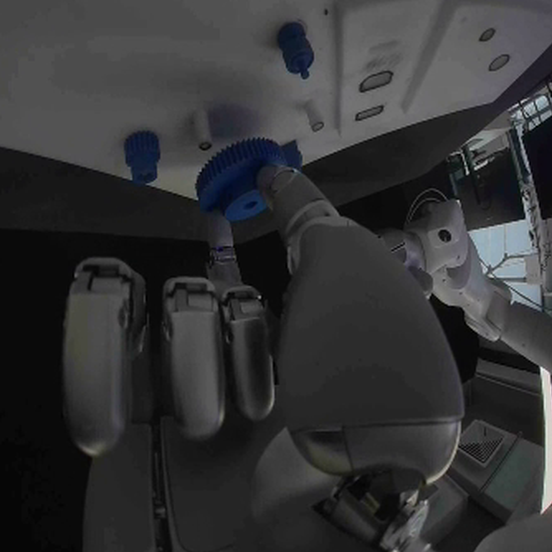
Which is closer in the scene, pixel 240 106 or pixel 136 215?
pixel 240 106

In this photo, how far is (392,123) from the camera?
0.623 ft

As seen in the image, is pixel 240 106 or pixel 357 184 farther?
pixel 357 184

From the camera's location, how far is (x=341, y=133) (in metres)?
0.181

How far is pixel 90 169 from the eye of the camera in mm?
110

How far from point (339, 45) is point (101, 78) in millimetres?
115

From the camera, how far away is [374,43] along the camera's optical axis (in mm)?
84

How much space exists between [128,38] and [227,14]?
0.133 feet

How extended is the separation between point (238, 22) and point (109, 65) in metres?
0.057

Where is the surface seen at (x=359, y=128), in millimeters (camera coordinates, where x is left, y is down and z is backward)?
(-79, -110, -180)

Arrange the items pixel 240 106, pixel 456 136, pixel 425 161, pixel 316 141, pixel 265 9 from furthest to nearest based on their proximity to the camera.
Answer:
pixel 425 161 → pixel 456 136 → pixel 316 141 → pixel 240 106 → pixel 265 9

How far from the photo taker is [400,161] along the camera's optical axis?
1.128ft

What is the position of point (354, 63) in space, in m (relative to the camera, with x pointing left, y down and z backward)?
(-0.045, -0.095, -0.097)

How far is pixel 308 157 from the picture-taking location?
231 mm

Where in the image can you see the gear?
[235,176]

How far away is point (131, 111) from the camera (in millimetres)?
87

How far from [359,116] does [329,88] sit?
44 mm

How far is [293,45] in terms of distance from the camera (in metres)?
0.077
